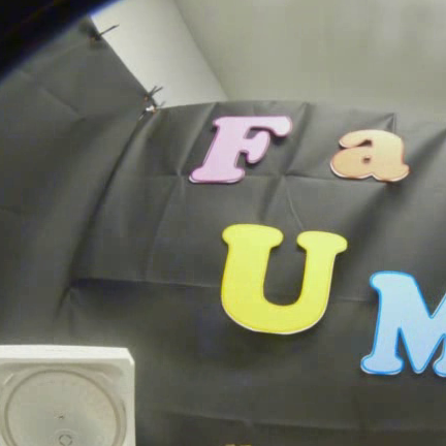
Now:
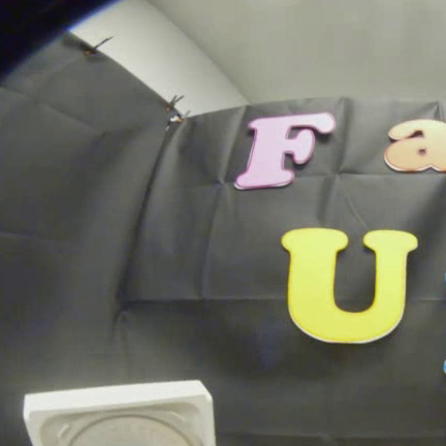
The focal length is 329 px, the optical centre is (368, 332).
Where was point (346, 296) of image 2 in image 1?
[274, 290]
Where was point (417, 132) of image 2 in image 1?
[366, 141]
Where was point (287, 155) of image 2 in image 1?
[242, 154]
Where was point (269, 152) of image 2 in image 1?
[226, 149]
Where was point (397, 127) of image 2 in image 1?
[349, 135]
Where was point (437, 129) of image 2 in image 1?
[385, 140]
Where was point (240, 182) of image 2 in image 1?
[194, 175]
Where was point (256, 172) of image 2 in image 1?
[211, 168]
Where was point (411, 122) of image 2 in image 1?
[362, 131]
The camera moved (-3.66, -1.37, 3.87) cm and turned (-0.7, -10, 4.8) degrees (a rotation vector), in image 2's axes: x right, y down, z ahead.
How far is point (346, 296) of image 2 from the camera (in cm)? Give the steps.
In image 1: (274, 290)
Lens distortion: too large to triangulate
Estimated depth ~ 57.0 cm
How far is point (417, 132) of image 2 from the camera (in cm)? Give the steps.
In image 1: (366, 141)
Lens distortion: too large to triangulate
Estimated depth ~ 55.3 cm
